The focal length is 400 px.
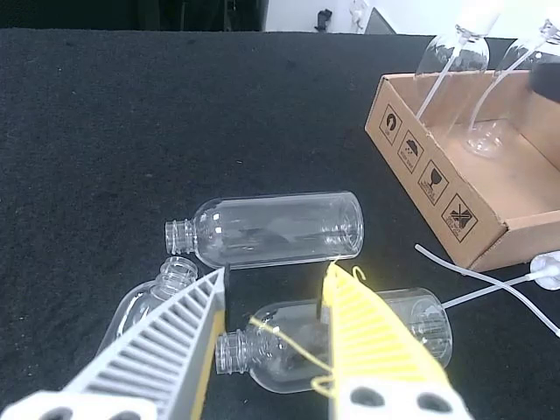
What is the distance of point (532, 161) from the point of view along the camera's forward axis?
0.353 m

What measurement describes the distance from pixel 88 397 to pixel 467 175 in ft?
1.094

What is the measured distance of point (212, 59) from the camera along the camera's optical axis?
400 mm

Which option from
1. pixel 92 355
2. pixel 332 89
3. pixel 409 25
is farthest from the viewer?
pixel 409 25

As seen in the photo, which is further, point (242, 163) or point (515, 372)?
point (242, 163)

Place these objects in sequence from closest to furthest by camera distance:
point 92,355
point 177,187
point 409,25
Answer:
point 92,355 < point 177,187 < point 409,25

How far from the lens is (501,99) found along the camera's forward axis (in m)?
0.362

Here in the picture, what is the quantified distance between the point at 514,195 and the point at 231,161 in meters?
0.230

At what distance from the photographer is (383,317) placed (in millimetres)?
104

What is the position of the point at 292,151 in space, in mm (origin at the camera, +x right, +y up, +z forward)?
(19, 43, 328)

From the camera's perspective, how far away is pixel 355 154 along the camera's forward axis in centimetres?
33.7

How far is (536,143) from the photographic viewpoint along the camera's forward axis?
1.187ft

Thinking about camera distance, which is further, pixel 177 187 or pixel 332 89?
pixel 332 89

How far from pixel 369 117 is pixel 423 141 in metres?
0.075

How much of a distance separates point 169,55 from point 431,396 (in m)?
0.389

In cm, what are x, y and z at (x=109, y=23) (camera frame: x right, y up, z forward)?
(-29.0, 32.8, 72.3)

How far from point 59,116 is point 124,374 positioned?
29.1cm

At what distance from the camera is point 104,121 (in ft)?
1.053

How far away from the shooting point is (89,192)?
0.272 metres

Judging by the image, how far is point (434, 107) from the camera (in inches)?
13.07

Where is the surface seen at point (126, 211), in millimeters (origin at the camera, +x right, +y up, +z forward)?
(-95, -5, 265)

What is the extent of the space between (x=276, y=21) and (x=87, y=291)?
2061 millimetres

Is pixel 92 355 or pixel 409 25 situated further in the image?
pixel 409 25
